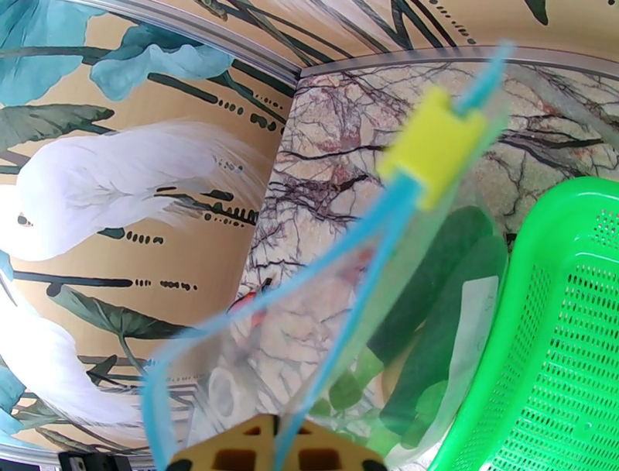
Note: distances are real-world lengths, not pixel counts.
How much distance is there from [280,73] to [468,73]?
0.363 meters

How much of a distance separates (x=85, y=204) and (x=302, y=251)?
0.356 metres

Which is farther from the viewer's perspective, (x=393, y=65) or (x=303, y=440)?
(x=393, y=65)

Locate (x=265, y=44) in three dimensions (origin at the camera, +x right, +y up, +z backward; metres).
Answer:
(-0.040, 0.341, -0.491)

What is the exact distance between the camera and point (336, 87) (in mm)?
472

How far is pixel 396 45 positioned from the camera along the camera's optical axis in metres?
0.369

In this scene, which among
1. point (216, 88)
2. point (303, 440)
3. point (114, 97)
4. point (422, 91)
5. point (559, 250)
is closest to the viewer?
point (303, 440)

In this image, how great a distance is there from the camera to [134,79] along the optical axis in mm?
430

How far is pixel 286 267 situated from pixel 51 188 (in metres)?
0.408

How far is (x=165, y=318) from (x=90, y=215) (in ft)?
0.768

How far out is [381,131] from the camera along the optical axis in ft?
1.307

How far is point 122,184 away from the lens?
18.37 inches

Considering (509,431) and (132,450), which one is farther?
(132,450)

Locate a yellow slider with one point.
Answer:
[433,147]

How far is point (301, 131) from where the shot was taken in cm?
53.1

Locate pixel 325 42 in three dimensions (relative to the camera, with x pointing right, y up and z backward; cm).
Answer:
(5.7, 30.7, -43.3)

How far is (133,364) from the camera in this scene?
54.3cm

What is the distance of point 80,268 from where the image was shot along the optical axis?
1.483 feet
